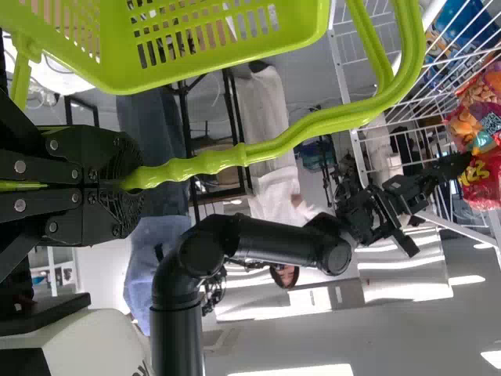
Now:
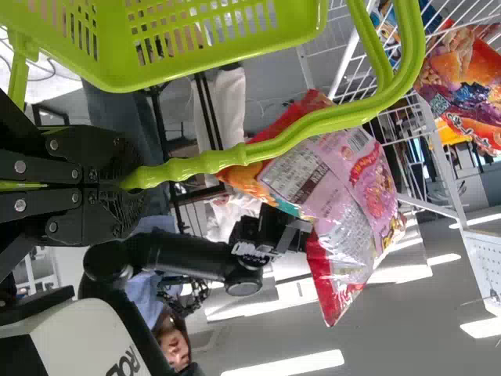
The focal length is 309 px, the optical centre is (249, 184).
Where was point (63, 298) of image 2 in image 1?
[76, 308]
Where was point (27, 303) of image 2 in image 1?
[41, 312]
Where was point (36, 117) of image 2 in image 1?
[67, 108]
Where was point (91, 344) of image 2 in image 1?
[104, 359]
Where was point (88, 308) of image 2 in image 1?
[102, 320]
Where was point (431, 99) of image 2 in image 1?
[482, 118]
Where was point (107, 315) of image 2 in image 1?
[121, 327]
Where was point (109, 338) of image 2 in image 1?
[122, 352]
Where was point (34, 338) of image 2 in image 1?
[45, 351]
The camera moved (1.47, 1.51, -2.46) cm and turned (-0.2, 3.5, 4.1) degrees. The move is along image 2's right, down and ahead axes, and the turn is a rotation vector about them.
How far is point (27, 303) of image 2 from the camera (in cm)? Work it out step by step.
In image 1: (41, 312)
Lens distortion: small
Without the rotation = (41, 312) rotated by (0.2, -3.5, -4.1) degrees = (23, 332)
Parallax in y = 332 - 303 = 29 px
Pixels from centre = 332 - 184 = 148 px
Depth = (focal length · move down - pixels from centre · move ahead) / parallax = (309 · 1.51 - 148 · (-2.46)) / 29 = (466.59 - (-364.08)) / 29 = 830.67 / 29 = 28.6 cm
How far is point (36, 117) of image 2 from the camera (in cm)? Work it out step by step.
In image 1: (67, 108)
Lens distortion: small
Without the rotation = (67, 108) rotated by (0.2, -3.5, -4.1) degrees = (35, 118)
Parallax in x = 35 - 36 = -1 px, too small to triangulate
Estimated depth ≈ 202.7 cm
